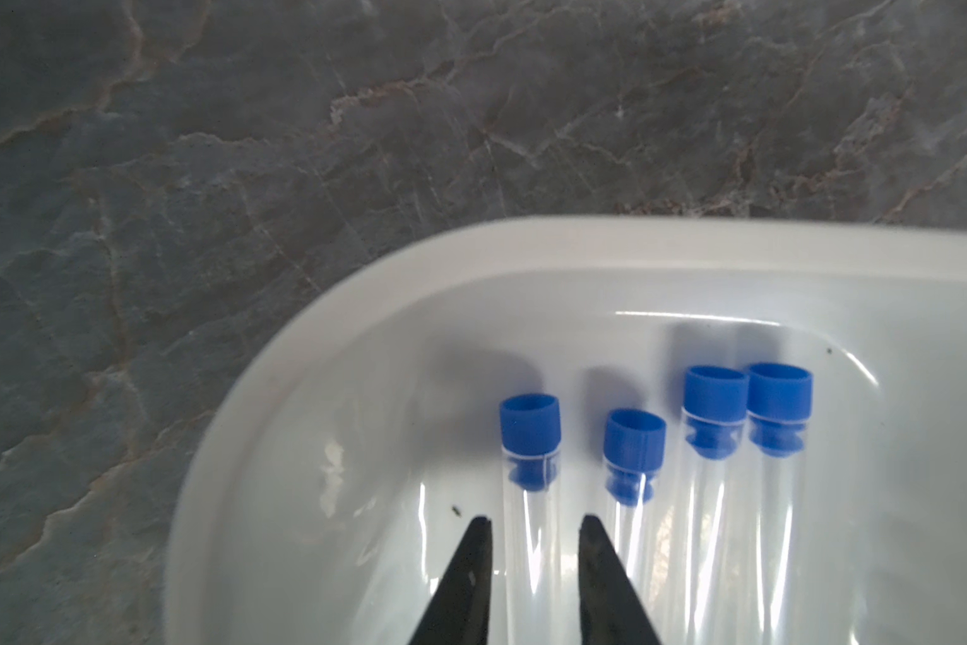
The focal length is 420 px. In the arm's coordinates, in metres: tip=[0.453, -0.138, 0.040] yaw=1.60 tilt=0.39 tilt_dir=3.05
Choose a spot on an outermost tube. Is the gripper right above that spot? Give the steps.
Outermost tube: at (534, 566)
Going straight down, the gripper lands at: (527, 494)
Offset right in the image ~ 0.002 m
Offset up in the image ~ -0.021 m
Image right, in the arm's axes = (cos(yaw), sin(yaw)) = (cos(1.60), sin(1.60)) = (-0.029, 1.000)
Image up, in the arm's axes = (-sin(yaw), cos(yaw)) = (-1.000, -0.029)
Move = offset right * image right + offset up * image up = 0.002 * (-0.029, 1.000) + (-0.021) * (-1.000, -0.029) = (0.021, 0.003) m
Target = tip + move = (0.453, -0.138) + (0.021, 0.003) = (0.474, -0.135) m
Distance to move = sqrt(0.021**2 + 0.003**2) = 0.021 m
Lined up (within 0.02 m)? 0.021 >= 0.02, so no
